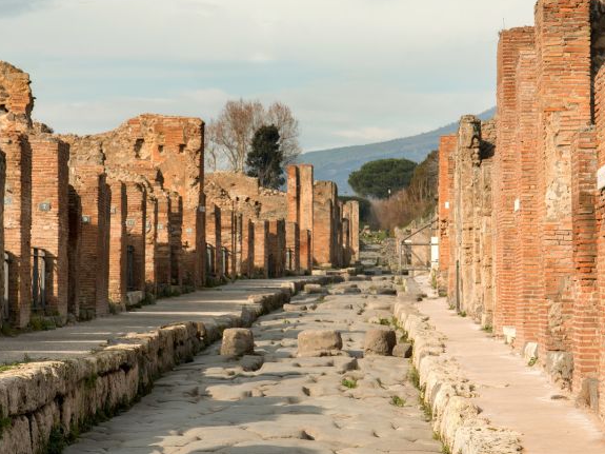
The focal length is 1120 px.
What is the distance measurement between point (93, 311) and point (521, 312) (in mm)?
8835

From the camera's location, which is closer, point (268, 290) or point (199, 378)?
point (199, 378)

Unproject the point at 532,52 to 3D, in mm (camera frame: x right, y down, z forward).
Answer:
(3003, -2281, 14874)

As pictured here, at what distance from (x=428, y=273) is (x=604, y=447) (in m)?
41.0

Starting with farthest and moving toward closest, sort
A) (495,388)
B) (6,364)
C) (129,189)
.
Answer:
(129,189)
(495,388)
(6,364)

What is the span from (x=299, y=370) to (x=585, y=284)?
459 cm

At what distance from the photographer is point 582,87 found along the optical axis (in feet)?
43.5

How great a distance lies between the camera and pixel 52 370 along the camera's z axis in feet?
27.0

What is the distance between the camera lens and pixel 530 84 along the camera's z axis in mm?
15127

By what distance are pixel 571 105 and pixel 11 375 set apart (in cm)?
800

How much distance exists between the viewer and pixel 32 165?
57.6 feet

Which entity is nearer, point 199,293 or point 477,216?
point 477,216

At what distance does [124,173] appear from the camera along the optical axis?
32.3 meters

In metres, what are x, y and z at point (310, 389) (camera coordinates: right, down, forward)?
(0.09, 1.74, 12.00)

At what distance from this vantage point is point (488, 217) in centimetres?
2006

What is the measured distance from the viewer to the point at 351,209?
262ft

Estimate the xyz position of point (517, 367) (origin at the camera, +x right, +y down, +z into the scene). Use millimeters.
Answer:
(2312, 1512, 12214)

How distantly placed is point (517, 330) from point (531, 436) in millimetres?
7290

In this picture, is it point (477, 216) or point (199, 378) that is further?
point (477, 216)

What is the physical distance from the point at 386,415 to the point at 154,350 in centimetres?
333

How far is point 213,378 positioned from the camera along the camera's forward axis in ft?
42.4

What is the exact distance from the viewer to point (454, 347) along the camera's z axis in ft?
48.3

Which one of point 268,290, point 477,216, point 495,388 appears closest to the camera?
point 495,388
